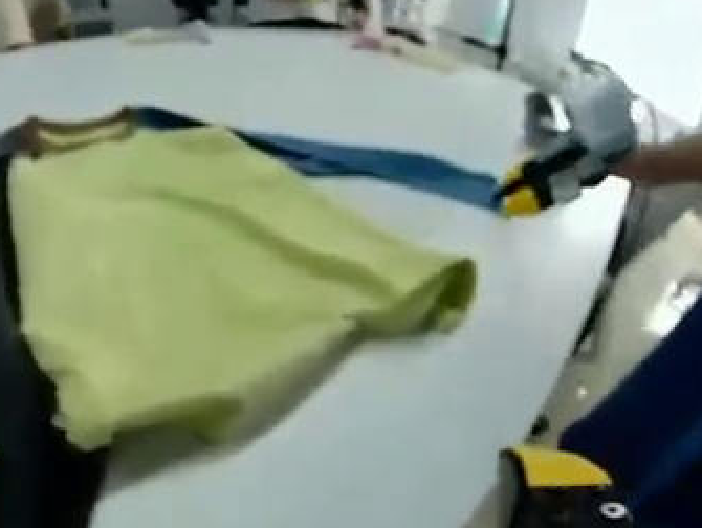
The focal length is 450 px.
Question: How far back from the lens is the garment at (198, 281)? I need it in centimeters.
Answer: It's about 27.5 centimeters away.

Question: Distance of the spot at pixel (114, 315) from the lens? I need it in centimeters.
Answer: Around 23.0 centimeters.

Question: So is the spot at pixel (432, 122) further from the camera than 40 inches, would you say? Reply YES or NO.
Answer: NO

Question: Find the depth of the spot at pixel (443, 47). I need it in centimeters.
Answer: It's 202.9 centimeters away.

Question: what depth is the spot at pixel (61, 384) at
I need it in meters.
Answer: Looks like 0.161 meters.

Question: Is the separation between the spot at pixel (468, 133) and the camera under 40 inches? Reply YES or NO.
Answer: YES

